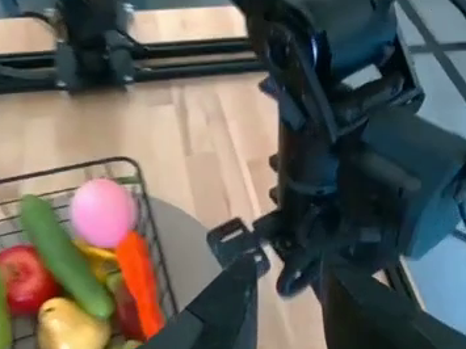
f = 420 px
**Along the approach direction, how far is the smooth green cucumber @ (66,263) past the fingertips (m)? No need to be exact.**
0.31 m.

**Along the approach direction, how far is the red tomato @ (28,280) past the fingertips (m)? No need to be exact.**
0.31 m.

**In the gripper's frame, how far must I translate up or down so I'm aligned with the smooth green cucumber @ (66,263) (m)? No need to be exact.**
0.17 m down.

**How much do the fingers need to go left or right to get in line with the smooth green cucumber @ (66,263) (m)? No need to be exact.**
0.20 m to the left.

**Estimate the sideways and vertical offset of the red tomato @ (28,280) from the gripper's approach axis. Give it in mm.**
249 mm to the left, then 191 mm down.

